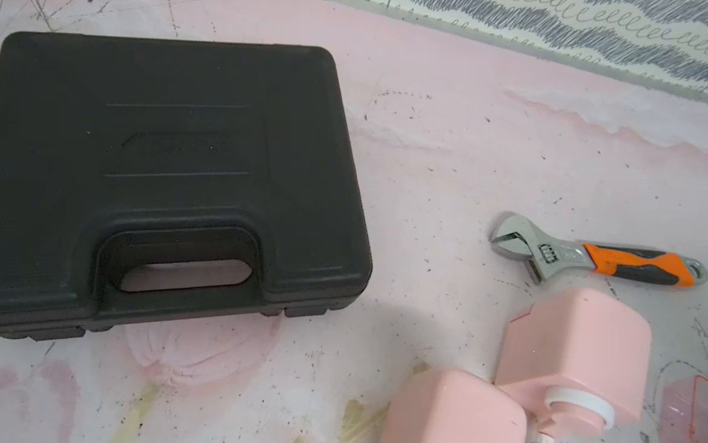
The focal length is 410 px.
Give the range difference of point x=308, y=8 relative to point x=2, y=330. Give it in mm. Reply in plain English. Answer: Approximately 226 mm.
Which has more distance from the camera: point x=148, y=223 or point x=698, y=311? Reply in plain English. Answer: Probably point x=698, y=311.
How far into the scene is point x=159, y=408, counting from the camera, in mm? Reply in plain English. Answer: 242 mm or so.
